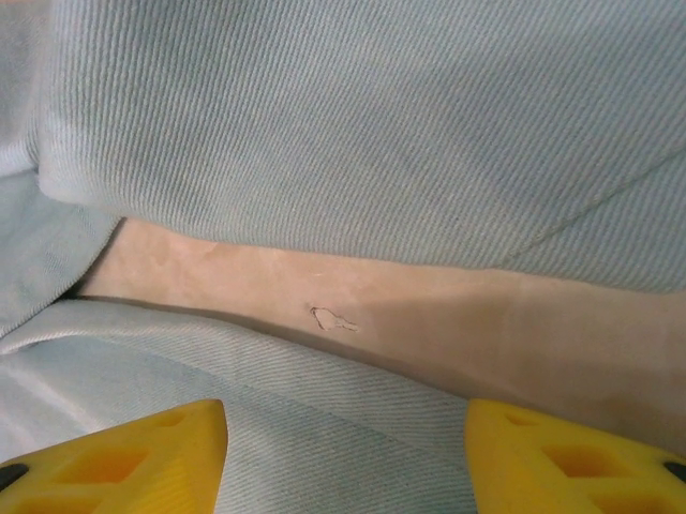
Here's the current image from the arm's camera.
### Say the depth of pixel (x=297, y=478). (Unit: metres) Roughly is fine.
~0.13 m.

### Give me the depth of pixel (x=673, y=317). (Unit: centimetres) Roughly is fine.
~8 cm.

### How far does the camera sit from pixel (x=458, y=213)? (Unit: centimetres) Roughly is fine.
~10 cm.

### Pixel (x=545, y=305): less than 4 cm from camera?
No.

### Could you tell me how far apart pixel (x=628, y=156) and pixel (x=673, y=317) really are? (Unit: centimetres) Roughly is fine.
~3 cm.

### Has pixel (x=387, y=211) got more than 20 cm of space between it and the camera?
No.

